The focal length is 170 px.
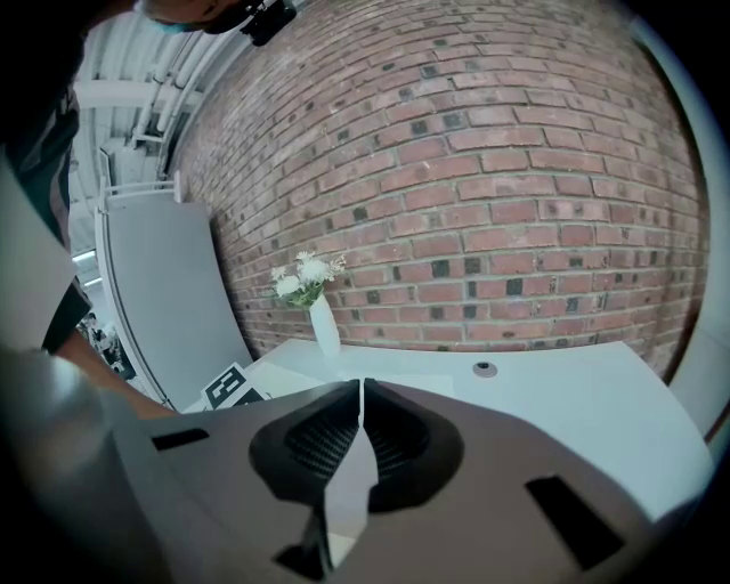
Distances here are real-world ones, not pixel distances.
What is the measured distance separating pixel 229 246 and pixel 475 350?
3.637 feet

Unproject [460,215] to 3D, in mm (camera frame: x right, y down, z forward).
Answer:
(218, -179, 340)

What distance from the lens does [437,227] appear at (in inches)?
14.54

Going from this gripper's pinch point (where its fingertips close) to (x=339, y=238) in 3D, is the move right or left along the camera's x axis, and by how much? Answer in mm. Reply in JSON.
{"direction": "left", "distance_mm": 65}

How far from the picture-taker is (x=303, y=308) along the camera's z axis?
627mm

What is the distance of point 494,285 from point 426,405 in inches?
15.84

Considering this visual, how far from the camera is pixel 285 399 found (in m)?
0.074

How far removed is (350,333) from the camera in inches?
22.50

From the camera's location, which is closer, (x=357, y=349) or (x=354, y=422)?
(x=354, y=422)

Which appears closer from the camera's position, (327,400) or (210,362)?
(327,400)

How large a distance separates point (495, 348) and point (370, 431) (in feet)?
1.519

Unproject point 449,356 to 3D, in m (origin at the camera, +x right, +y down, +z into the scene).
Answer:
(0.229, 0.167, 0.417)

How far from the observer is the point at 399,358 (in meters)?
0.464

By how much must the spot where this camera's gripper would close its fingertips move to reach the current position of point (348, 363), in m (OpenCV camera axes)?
(-0.040, 0.153, 0.383)

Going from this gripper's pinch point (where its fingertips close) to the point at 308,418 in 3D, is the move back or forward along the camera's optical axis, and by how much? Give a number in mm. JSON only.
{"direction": "back", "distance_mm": 47}

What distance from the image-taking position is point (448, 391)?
12.34 inches

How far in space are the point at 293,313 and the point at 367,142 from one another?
629 millimetres

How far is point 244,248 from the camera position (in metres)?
0.674

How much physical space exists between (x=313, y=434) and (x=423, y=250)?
1.354 feet

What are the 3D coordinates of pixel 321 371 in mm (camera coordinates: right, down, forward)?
(-126, 227, 472)

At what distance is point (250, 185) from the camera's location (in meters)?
0.555

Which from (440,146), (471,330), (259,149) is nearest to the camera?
(440,146)

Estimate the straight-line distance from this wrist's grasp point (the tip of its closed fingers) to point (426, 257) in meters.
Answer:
0.365

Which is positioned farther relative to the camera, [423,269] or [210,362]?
[210,362]

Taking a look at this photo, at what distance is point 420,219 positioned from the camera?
0.379 meters

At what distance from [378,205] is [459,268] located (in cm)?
25.3

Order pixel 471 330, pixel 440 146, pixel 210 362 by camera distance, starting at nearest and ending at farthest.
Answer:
pixel 440 146 < pixel 471 330 < pixel 210 362
